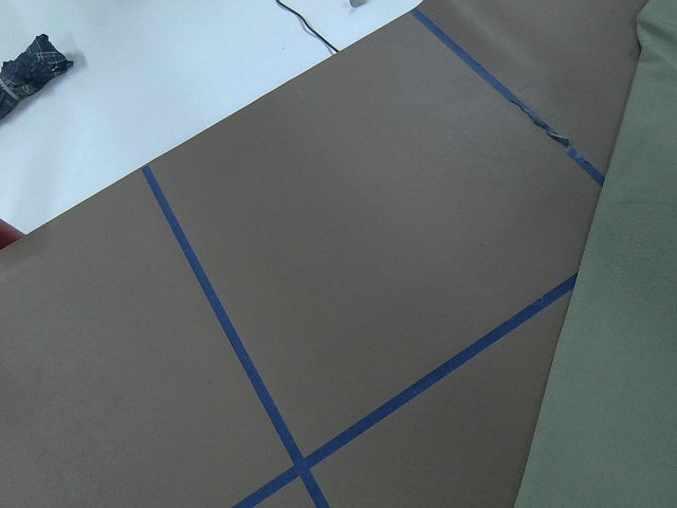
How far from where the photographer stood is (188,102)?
2.559 ft

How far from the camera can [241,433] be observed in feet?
1.489

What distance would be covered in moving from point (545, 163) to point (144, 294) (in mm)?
451

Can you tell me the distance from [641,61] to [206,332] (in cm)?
56.7

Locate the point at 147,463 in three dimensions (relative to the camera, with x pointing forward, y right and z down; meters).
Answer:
(0.455, -0.177, 0.191)

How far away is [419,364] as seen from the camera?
45.5 cm

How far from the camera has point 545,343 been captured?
1.462 ft

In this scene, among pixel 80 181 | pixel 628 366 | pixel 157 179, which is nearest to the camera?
pixel 628 366

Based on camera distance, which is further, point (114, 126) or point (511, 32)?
point (114, 126)

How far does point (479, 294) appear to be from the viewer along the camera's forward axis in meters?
0.474

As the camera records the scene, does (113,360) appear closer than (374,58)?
Yes

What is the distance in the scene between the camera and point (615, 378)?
1.390ft

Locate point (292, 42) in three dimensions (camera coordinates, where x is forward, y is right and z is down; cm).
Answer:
(80.1, -7.6, -34.8)

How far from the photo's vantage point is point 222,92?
77.8cm

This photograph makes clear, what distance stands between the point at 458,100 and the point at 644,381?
35.0cm

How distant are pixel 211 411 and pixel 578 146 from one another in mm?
463

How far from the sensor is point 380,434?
0.435 meters

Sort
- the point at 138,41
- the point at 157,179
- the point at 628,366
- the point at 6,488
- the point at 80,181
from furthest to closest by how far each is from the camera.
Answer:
the point at 138,41 > the point at 80,181 > the point at 157,179 > the point at 6,488 > the point at 628,366

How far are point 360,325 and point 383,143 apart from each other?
217mm

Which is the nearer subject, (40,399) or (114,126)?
(40,399)

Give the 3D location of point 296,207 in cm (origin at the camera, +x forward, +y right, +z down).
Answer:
(54.6, -4.7, -5.4)

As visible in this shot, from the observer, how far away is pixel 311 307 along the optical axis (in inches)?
19.49

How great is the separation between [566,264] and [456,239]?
0.106 m
